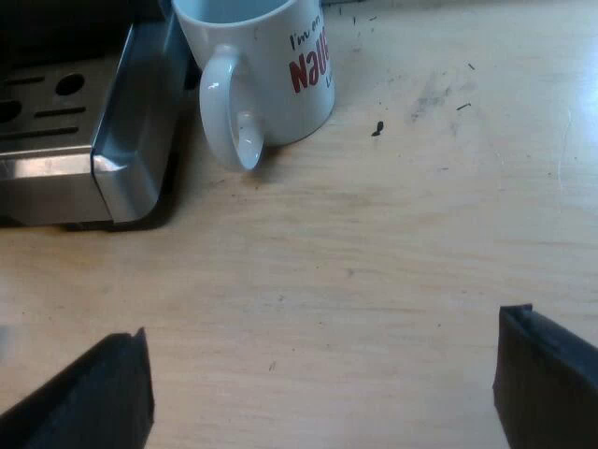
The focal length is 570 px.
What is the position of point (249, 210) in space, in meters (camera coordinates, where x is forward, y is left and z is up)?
(0.349, 0.036, 0.015)

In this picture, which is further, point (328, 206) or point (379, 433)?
point (328, 206)

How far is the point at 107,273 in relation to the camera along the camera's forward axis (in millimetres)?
340

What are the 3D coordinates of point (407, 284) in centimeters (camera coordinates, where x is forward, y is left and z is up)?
(30.3, -5.3, -2.6)

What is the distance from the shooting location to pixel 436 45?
1.314 ft

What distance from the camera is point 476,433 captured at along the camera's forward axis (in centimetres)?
25.7

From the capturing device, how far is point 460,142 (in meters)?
0.350

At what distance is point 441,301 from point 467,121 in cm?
12.7

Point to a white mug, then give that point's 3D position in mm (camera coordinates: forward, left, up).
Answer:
[272,65], at (317, 19, 94)

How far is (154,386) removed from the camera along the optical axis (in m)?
0.296

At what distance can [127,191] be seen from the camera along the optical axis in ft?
1.060

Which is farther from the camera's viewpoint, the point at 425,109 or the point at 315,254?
the point at 425,109

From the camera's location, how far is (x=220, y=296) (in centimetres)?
31.9

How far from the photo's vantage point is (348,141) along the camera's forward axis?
366mm

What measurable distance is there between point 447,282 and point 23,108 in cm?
26.8

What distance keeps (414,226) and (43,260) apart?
226 millimetres

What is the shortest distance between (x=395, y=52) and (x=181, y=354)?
252 millimetres

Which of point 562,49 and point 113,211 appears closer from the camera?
point 113,211
